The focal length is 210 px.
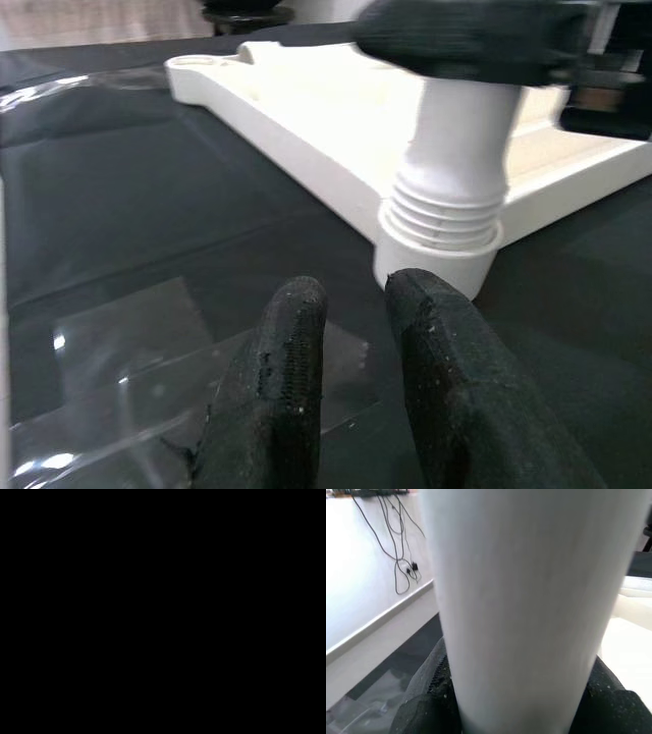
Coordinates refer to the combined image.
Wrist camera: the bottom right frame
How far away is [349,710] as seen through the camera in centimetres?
18.9

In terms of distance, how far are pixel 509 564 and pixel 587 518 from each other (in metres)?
0.018

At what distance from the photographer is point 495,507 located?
0.041m

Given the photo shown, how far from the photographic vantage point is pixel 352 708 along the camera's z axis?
190 mm

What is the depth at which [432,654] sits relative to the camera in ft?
0.238

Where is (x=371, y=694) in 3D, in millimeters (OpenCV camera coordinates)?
(-115, 83, 199)

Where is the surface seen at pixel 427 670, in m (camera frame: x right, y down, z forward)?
(-0.020, 0.019, 0.065)

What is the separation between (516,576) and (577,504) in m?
0.018

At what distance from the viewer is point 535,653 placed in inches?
2.13

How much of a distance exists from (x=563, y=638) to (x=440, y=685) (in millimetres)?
38

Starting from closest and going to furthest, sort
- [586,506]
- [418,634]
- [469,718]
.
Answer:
[586,506], [469,718], [418,634]

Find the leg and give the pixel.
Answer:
(525, 601)

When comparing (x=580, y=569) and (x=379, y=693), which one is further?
(x=379, y=693)

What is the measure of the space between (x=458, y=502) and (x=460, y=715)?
0.193ft

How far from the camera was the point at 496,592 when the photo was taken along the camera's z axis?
0.048 metres

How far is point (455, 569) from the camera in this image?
48 mm

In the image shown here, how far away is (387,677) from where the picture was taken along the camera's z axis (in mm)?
214

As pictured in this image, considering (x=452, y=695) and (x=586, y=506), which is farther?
(x=452, y=695)
